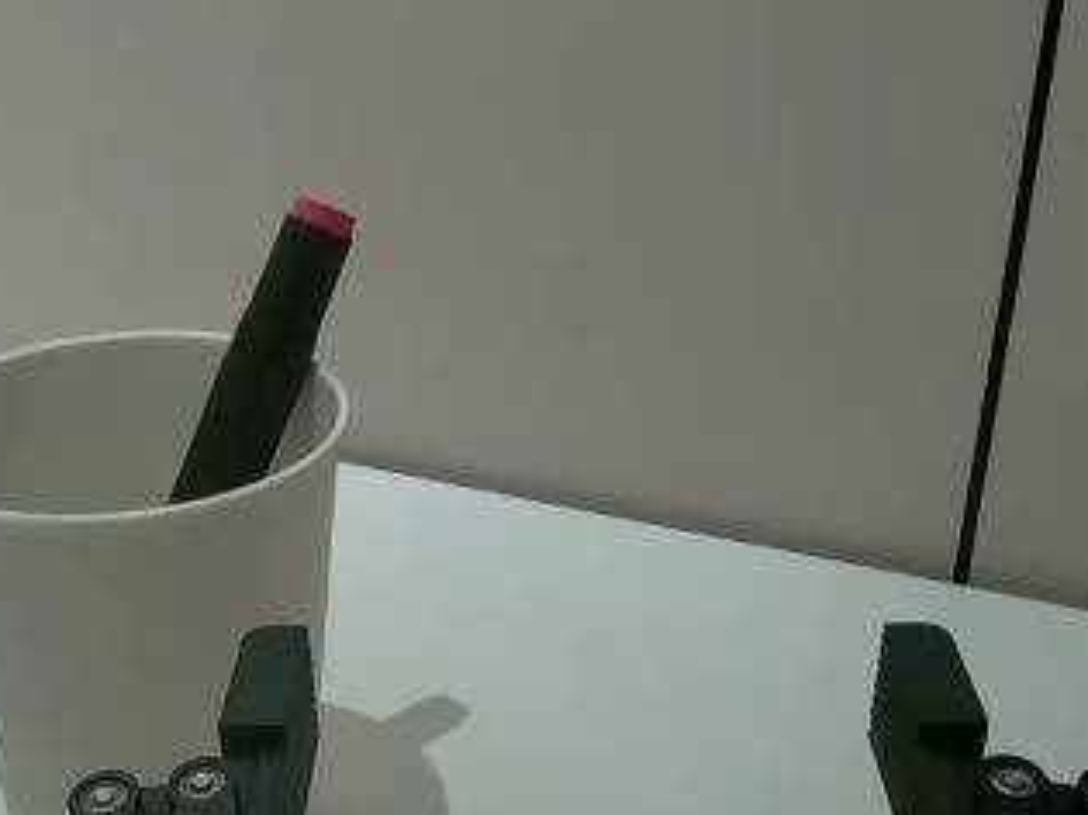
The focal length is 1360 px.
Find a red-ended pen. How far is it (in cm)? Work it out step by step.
Pixel: (278, 329)
Edges: (228, 344), (305, 374)
Size in the image = √((305 - 228)² + (374 - 344)²) = 83 px
Physical size ≈ 1.7 cm
Distance = focal length · physical size / size in the image = 1360 · 1.7 / 83 = 27.9 cm
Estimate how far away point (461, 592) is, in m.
0.423
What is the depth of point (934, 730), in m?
0.155
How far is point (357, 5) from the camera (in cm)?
43.6
